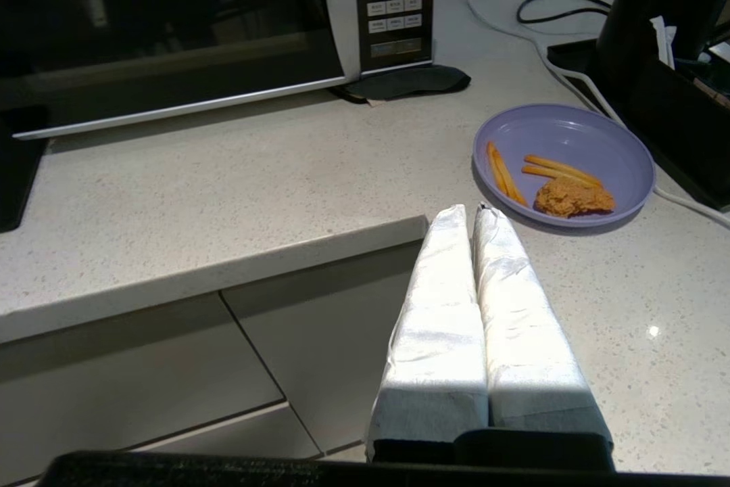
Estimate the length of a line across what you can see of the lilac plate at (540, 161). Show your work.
Actual size ~ 19.5 cm
Opposite edges: (474, 147), (654, 185)
Apparent size = sqrt((654 - 474)**2 + (185 - 147)**2) = 184 px
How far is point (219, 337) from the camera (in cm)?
49.2
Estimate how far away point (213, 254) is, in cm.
41.2
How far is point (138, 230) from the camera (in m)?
0.432
